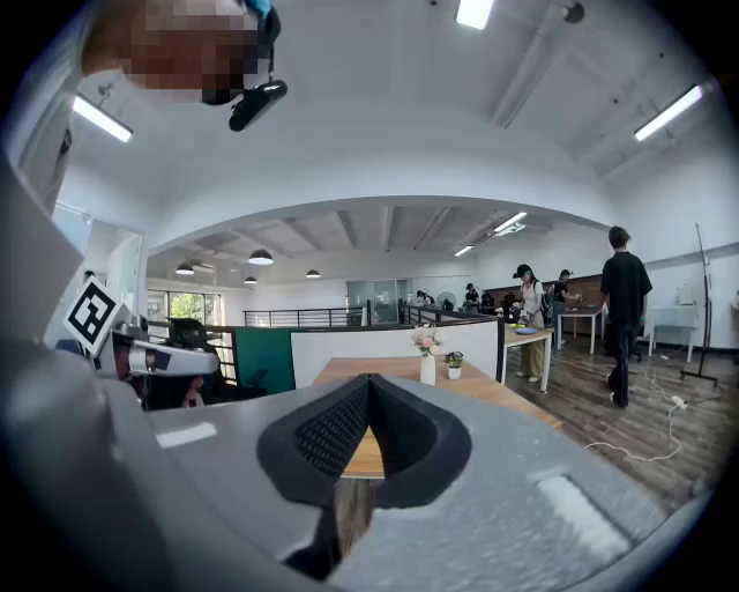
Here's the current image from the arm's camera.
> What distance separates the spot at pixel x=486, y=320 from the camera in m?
1.30 metres
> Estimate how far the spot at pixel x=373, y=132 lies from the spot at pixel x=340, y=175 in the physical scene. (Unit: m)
0.67 metres
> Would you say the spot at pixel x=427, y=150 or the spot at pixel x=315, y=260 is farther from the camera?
the spot at pixel x=315, y=260
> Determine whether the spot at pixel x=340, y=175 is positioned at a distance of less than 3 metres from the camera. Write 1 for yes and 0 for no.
1
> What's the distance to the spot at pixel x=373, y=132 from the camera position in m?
1.49 metres
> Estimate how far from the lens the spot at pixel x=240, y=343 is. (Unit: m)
1.40 metres
